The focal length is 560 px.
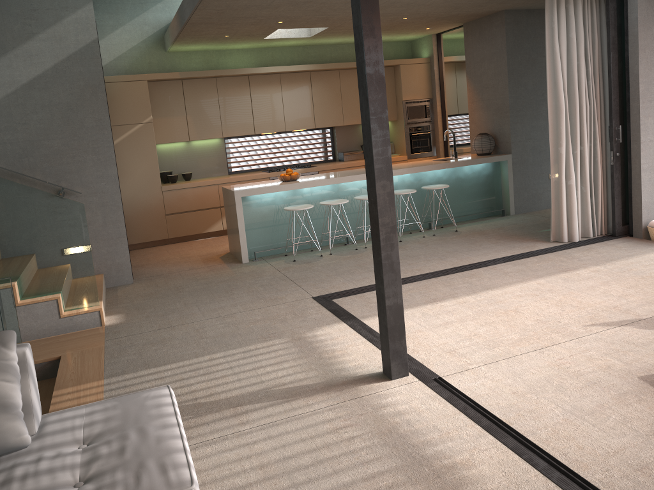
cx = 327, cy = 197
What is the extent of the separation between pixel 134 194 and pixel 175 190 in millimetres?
600

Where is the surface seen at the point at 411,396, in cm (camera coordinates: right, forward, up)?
(49, 329, -116)

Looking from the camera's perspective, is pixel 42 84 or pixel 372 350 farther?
pixel 42 84

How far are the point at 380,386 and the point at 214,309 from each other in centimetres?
228

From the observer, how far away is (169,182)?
8.99m

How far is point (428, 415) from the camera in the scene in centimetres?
307

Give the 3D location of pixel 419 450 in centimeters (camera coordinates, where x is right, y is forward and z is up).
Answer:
(45, 275, -123)

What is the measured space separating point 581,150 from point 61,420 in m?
5.85

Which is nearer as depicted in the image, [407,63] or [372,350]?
[372,350]

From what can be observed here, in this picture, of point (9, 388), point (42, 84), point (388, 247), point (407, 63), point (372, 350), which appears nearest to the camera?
point (9, 388)

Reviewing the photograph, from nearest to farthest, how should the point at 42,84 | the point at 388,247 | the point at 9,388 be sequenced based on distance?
the point at 9,388 → the point at 388,247 → the point at 42,84

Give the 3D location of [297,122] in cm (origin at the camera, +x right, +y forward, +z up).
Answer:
(-49, 940, 125)

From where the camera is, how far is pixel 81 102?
242 inches

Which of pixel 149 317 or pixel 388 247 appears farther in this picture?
pixel 149 317

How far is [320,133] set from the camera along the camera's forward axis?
33.3 feet

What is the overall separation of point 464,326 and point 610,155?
11.4ft

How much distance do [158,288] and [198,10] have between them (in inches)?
121

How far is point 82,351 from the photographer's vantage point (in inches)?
177

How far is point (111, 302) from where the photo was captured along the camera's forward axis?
580 centimetres

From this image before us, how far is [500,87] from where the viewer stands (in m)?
8.29

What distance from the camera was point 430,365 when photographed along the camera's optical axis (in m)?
3.70

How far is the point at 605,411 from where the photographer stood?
9.76 feet

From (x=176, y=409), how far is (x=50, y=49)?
15.8ft
